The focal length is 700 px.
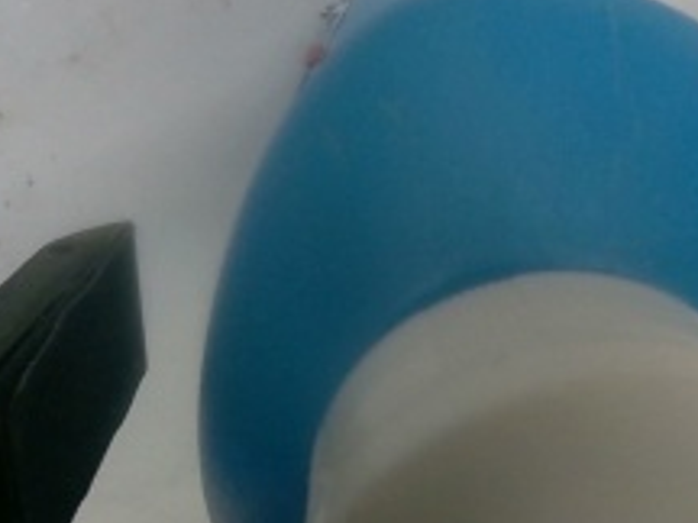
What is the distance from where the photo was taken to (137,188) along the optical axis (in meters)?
0.22

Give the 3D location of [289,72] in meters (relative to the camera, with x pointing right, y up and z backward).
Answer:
(-0.018, 0.058, -0.209)

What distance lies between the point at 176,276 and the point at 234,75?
6.9 centimetres

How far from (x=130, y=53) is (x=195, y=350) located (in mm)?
101

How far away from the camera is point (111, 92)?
21.0cm

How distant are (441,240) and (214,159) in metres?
0.16

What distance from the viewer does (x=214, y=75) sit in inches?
8.24

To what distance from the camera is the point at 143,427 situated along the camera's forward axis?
0.25m

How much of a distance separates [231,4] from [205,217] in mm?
67

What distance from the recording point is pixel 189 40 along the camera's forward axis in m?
0.20

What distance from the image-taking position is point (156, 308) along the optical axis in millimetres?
236

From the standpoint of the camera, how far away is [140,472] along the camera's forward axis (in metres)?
0.26

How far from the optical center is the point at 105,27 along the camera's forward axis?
0.668 ft

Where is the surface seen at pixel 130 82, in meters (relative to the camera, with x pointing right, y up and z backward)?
(-0.067, 0.055, -0.210)

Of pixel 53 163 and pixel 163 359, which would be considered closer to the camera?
pixel 53 163

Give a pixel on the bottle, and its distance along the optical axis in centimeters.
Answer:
(505, 227), 7.0 centimeters
